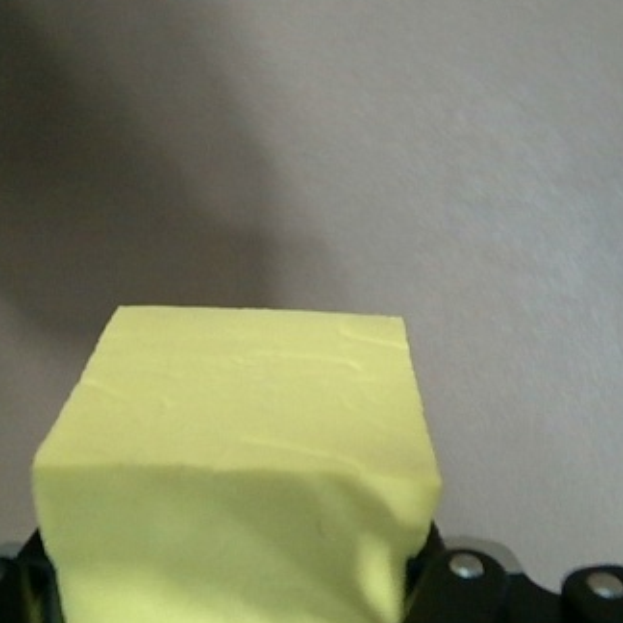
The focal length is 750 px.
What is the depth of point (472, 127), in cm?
22.1
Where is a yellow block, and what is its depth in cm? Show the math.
Location: (237, 477)
Opposite edges: (35, 493), (437, 493)
Size in the image = 437 - 35 = 402 px
Real size: about 5.9 cm
Distance from the camera = focal length * real size / size in the image = 750 * 5.9 / 402 = 11.0 cm
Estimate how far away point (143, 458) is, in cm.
10.8
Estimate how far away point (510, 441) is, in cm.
24.3
